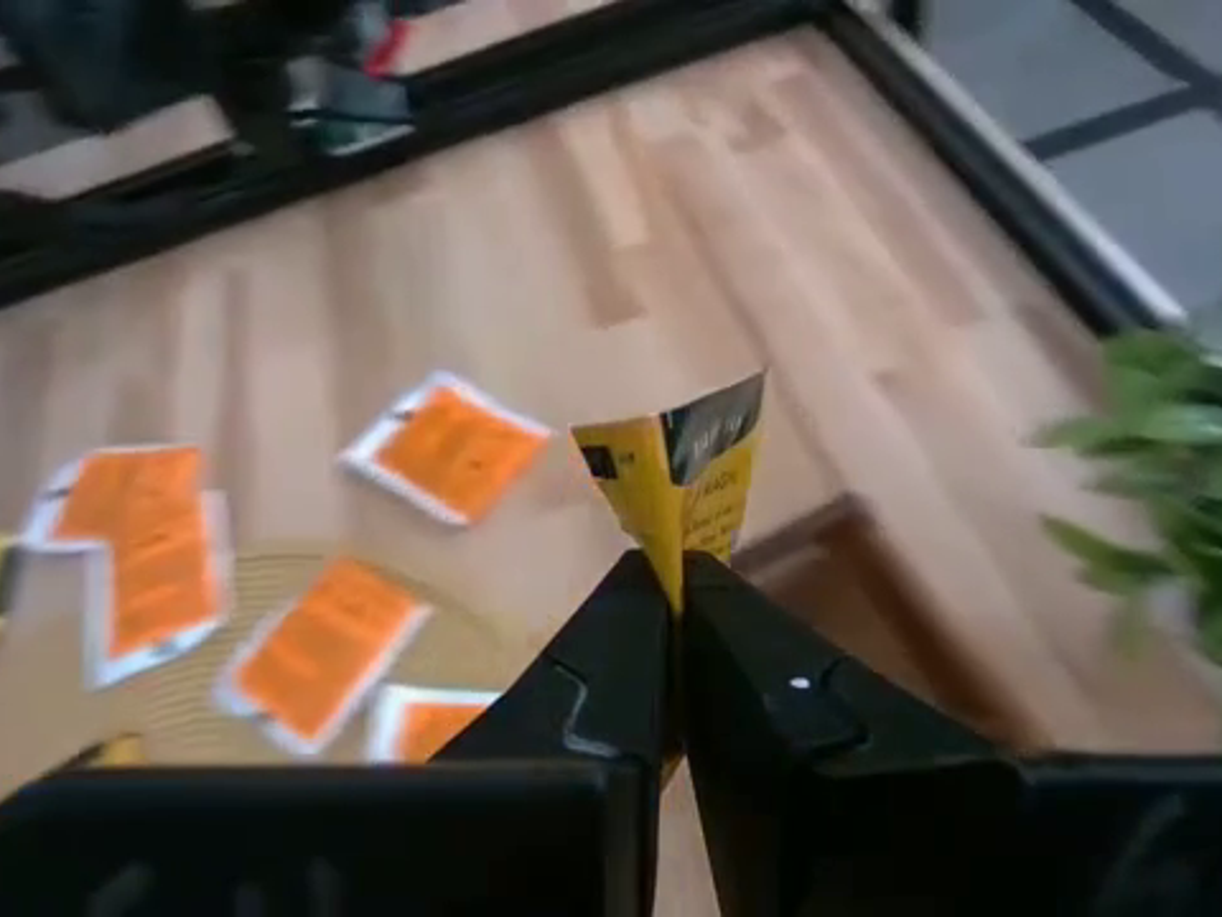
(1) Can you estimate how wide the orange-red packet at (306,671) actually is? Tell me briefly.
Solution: Best guess: 8 cm.
